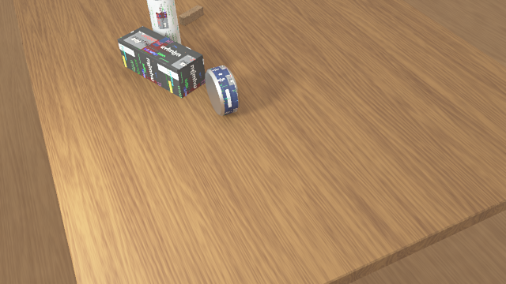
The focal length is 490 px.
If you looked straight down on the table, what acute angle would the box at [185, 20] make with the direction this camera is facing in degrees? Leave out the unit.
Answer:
40
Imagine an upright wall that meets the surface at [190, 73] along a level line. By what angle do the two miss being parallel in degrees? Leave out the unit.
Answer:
0
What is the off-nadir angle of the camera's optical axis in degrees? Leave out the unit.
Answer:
47
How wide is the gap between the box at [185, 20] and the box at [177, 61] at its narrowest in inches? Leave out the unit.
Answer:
5
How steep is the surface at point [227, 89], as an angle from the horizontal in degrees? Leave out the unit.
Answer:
52
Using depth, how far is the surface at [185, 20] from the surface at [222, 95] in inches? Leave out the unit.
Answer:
14
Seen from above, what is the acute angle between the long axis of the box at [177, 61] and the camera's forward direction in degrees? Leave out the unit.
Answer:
47
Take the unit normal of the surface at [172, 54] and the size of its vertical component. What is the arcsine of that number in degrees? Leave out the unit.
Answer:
90
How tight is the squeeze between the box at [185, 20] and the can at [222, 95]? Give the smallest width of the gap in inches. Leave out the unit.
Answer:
11
